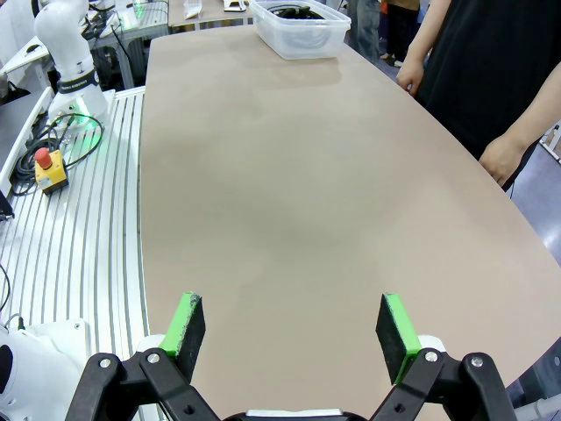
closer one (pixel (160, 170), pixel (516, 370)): pixel (516, 370)
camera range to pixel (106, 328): 0.442 m
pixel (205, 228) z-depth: 0.403 m
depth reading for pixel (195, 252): 0.379 m
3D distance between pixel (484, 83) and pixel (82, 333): 0.943 m
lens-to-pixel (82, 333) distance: 0.417 m
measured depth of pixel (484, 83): 0.576 m
